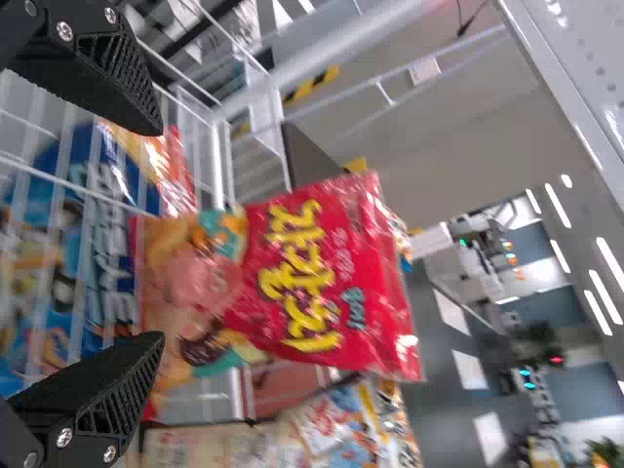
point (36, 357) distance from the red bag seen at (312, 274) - 10.4 in
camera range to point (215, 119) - 19.7 in
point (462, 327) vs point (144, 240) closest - point (144, 240)
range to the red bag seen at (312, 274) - 11.3 in
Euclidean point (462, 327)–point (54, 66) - 260.3 in
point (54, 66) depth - 4.5 in
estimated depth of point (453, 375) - 184.8 in
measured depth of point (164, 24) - 83.7 in
